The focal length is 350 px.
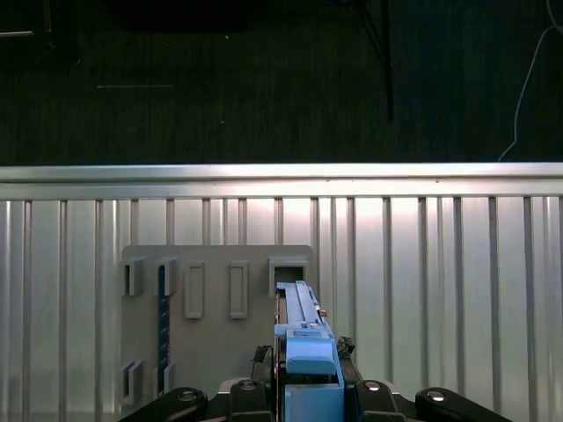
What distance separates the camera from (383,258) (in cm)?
38.4

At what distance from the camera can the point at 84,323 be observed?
0.38 m

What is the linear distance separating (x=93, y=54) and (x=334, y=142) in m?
0.89

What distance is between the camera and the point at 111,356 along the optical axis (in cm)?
37.6

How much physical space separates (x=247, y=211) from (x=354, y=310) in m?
0.16

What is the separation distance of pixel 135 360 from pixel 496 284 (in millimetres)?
403

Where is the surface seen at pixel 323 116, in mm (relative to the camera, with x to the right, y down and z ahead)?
(148, -342, 1198)

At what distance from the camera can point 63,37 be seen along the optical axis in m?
1.19

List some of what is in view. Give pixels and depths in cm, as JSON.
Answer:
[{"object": "grey fixture", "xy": [212, 344], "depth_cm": 36.9}, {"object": "disk", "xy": [301, 321], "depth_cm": 17.5}]

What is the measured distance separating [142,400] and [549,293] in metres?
0.46

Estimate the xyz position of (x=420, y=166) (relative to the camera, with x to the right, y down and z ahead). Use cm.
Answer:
(15.5, -5.5, 38.4)

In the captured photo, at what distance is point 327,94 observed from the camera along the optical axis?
1.20 metres

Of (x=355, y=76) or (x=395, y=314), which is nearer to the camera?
(x=395, y=314)

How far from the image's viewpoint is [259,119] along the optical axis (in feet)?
3.92

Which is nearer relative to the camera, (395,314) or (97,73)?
(395,314)

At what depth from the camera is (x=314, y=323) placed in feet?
0.56

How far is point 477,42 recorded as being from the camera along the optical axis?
1222mm
